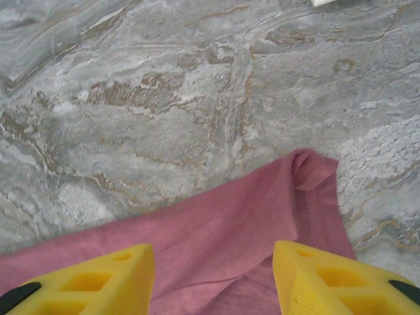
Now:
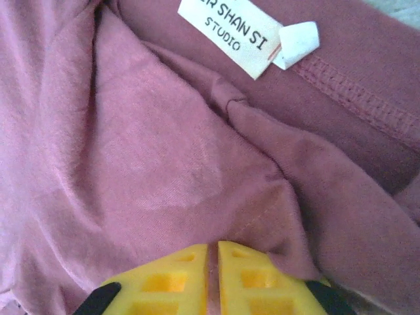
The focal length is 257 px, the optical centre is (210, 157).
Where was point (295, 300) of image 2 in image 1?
on the gripper
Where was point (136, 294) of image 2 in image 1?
on the gripper
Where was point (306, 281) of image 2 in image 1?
on the gripper
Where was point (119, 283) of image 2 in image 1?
on the gripper
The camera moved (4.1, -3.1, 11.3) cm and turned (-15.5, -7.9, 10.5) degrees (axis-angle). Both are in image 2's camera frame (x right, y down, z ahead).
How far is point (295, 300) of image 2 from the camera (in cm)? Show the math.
In image 1: it moves with the camera, so can't triangulate
Estimated depth ≈ 5.7 cm
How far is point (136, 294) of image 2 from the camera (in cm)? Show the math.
In image 1: it moves with the camera, so can't triangulate
Estimated depth ≈ 6.0 cm
